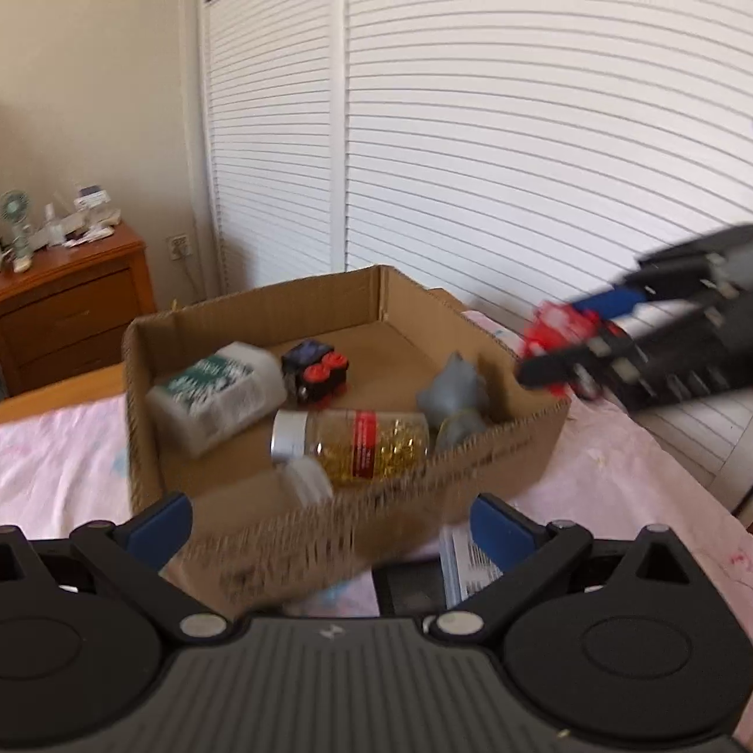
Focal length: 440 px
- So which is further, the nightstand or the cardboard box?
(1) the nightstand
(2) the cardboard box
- 1
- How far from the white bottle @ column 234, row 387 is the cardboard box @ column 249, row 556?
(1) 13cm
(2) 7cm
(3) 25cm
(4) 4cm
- 1
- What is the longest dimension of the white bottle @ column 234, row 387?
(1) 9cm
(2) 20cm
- 1
